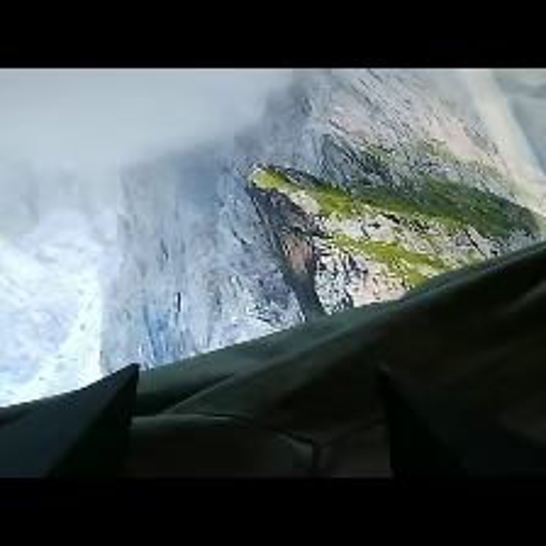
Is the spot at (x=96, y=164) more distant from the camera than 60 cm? No.
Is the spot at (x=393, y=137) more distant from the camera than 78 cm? No.
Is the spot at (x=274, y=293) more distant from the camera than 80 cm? No.
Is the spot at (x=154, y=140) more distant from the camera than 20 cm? Yes.
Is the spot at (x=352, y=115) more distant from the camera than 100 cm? No.
